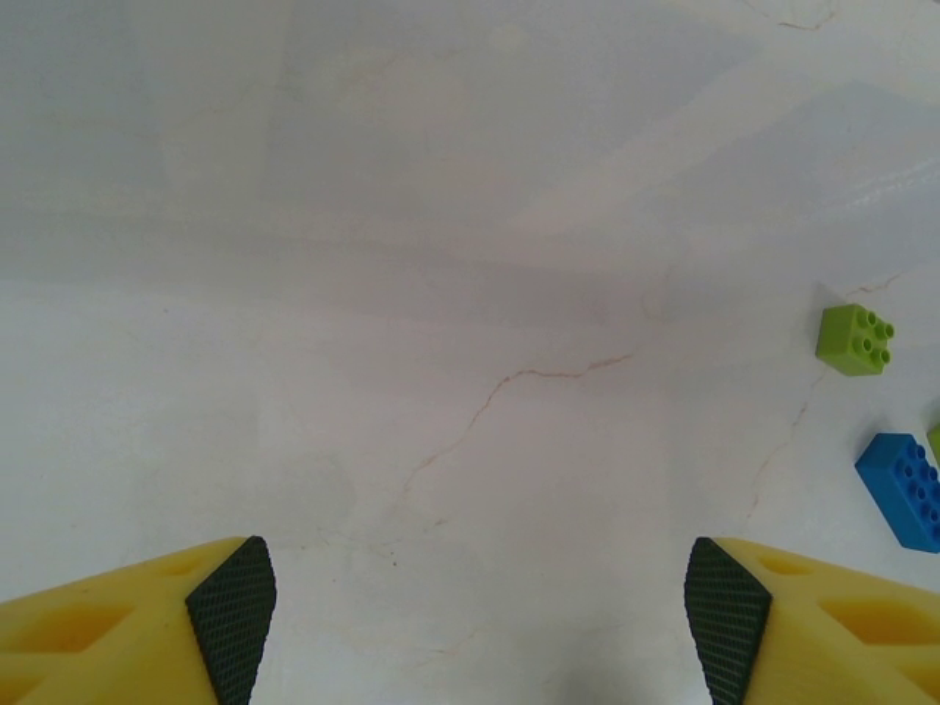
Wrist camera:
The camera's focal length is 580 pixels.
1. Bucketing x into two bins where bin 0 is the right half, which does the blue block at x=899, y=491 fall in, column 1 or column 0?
column 0
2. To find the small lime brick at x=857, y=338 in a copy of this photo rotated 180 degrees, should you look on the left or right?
left
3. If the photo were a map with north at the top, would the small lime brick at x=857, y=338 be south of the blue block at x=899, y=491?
no
